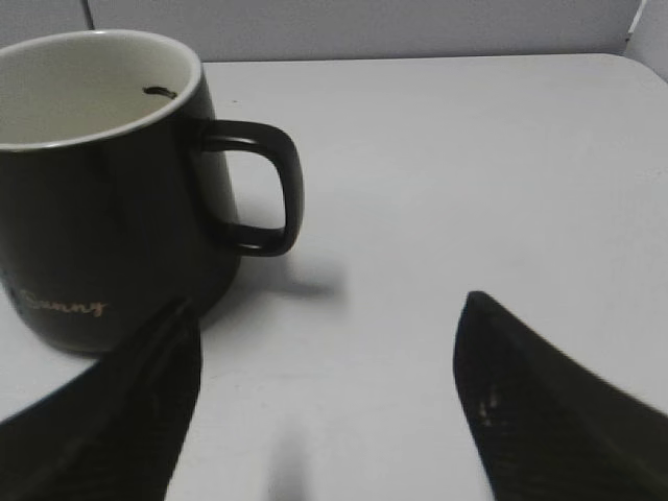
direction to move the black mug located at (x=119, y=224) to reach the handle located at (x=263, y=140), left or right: right
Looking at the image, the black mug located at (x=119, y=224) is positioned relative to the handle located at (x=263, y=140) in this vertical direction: down.
